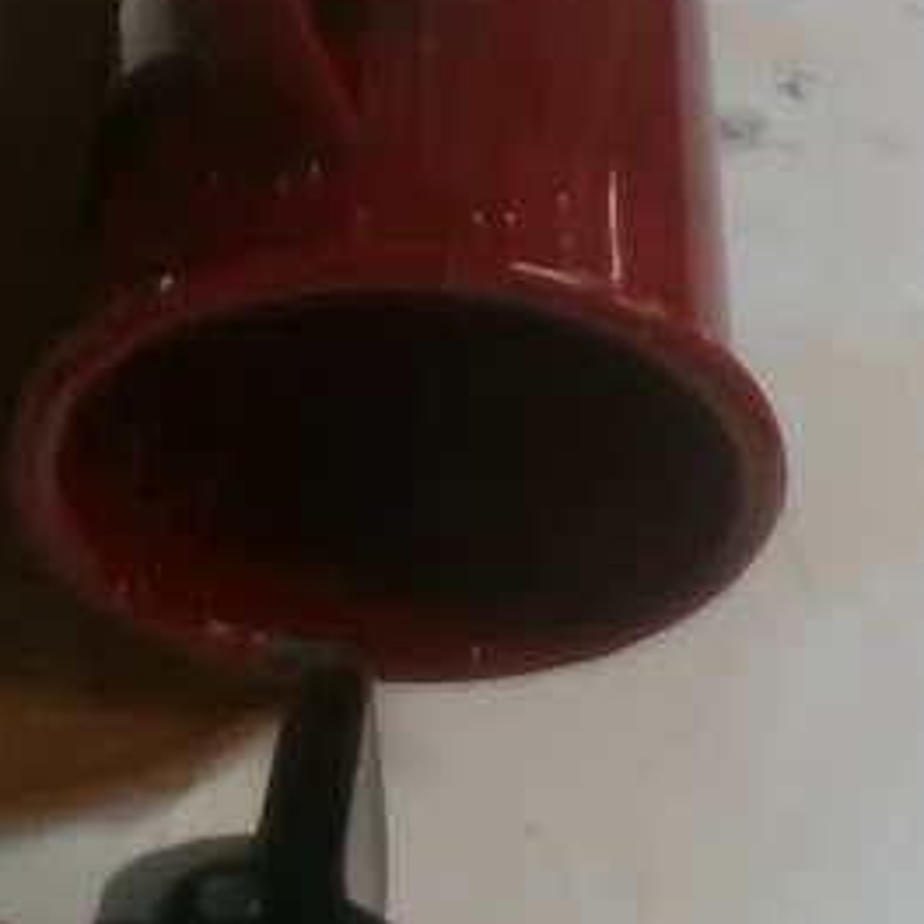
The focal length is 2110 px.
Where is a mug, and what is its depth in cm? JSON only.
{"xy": [393, 400], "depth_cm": 33.1}
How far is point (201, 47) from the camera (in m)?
0.25
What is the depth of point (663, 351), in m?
0.25
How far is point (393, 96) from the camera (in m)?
0.25
